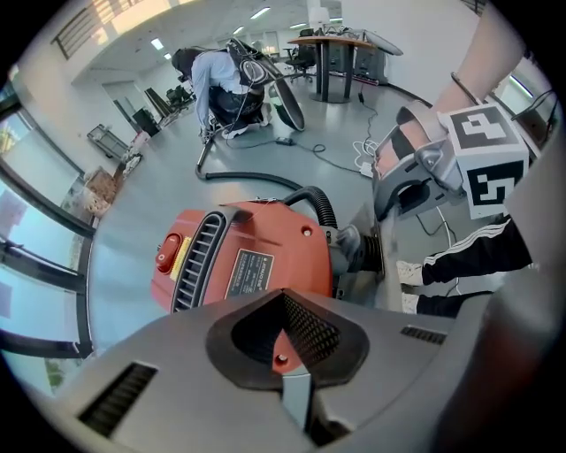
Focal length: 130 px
The range from the camera to the surface at column 294, row 140 is 930 mm.
The estimated depth of the surface at column 356, row 296 from the camera is 444 mm.
In this photo, of the surface at column 365, row 142 and the surface at column 177, row 169, the one closer to the camera is the surface at column 365, row 142.
